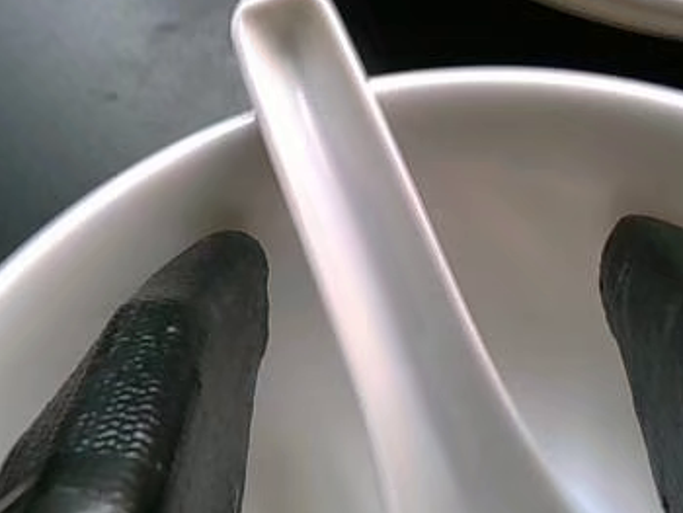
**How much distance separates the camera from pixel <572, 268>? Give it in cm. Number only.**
11.4

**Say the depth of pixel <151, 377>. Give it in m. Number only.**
0.069

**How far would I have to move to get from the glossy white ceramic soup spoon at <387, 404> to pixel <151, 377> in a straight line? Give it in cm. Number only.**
3.9

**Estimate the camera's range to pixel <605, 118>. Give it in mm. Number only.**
98

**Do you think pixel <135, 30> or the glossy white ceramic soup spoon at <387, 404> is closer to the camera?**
glossy white ceramic soup spoon at <387, 404>

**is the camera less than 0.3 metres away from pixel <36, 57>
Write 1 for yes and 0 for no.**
1

